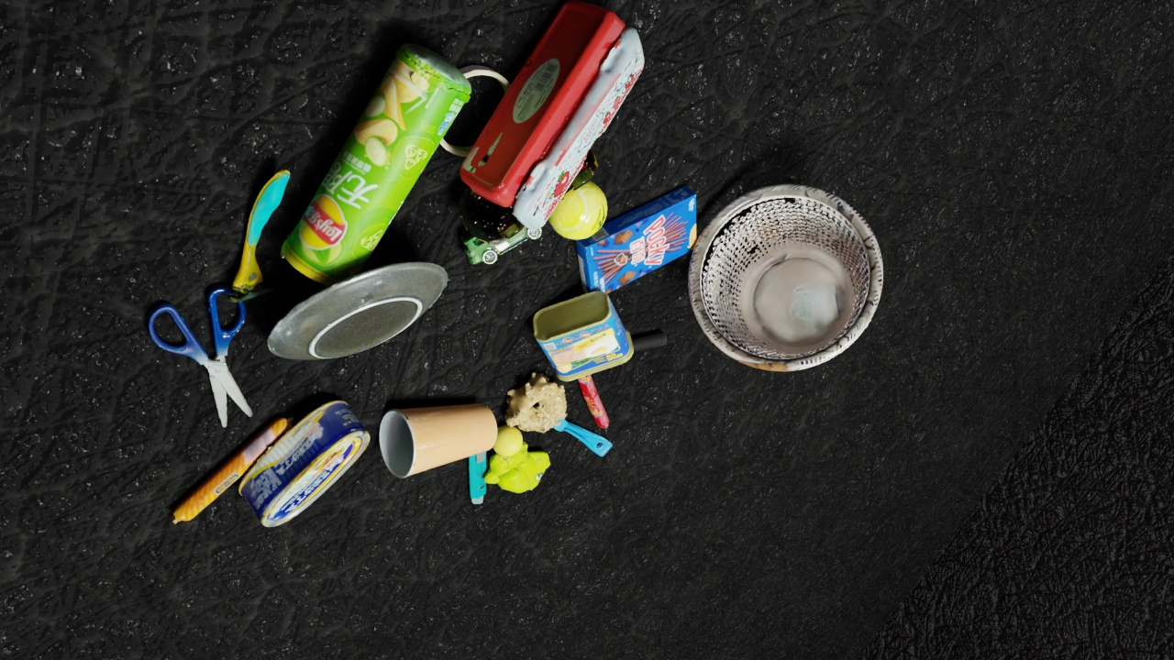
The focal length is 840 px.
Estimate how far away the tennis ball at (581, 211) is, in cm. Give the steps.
Edge pixels: (559, 235), (603, 191)
True size parallel to the image plane: about 6.6 cm
Apparent size = sqrt((603 - 559)^2 + (235 - 191)^2) = 62 px
Distance = focal length * true size / apparent size = 840 * 6.6 / 62 = 89.4 cm
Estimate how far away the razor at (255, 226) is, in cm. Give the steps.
Edge pixels: (272, 175), (244, 301)
True size parallel to the image plane: about 11.3 cm
Apparent size = sqrt((272 - 244)^2 + (301 - 175)^2) = 129 px
Distance = focal length * true size / apparent size = 840 * 11.3 / 129 = 73.6 cm
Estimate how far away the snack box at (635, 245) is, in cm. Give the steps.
Edge pixels: (580, 272), (696, 212)
True size parallel to the image plane: about 15.7 cm
Apparent size = sqrt((696 - 580)^2 + (272 - 212)^2) = 131 px
Distance = focal length * true size / apparent size = 840 * 15.7 / 131 = 100.7 cm
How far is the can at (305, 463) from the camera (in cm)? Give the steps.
Edge pixels: (253, 510), (356, 416)
True size parallel to the image plane: about 14.8 cm
Apparent size = sqrt((356 - 253)^2 + (510 - 416)^2) = 139 px
Distance = focal length * true size / apparent size = 840 * 14.8 / 139 = 89.4 cm
